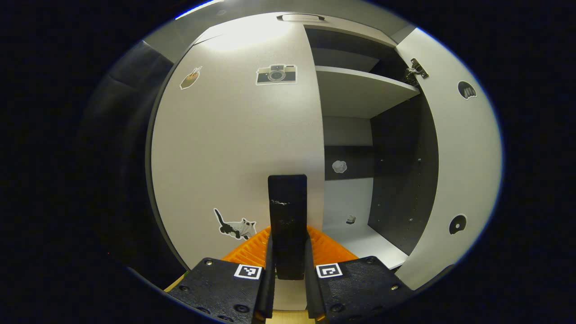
- how far away is the surface at (297,237) from the camera in this shot
- Somewhere near 105mm.
- I want to know how far the surface at (336,162) is from the surface at (297,237).
- I get 366mm.
- Who is nearer to the camera, the surface at (336,162) or the surface at (189,171)?
- I'd say the surface at (189,171).
- Can you estimate how far the surface at (237,167) is from the surface at (331,203)?
- Close to 393mm.
- So how much further back is the surface at (331,203) than the surface at (237,167), then?
- Just about 307mm.
